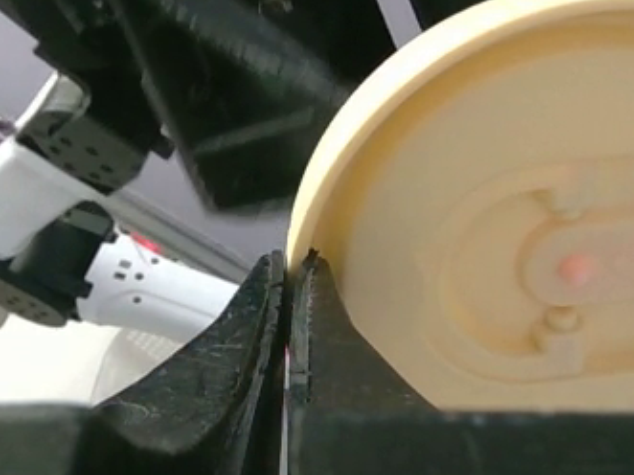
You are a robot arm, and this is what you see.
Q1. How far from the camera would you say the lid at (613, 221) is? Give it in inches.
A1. Somewhere near 6.0 inches.

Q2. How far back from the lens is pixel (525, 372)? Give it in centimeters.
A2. Estimated at 16.7 centimeters.

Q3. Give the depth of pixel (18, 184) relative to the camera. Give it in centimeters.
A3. 43.4 centimeters.

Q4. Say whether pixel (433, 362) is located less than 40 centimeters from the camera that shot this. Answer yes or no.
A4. Yes

